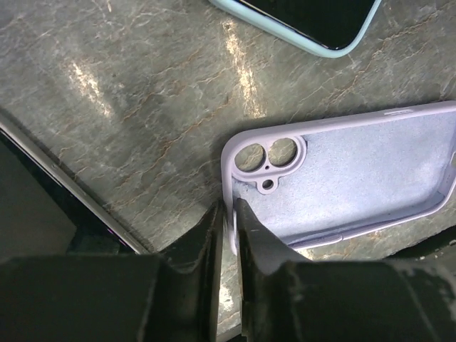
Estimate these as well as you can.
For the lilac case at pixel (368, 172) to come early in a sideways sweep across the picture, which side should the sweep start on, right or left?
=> right
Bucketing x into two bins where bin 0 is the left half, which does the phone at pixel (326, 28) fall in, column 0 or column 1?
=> column 1
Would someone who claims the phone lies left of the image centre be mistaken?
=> yes
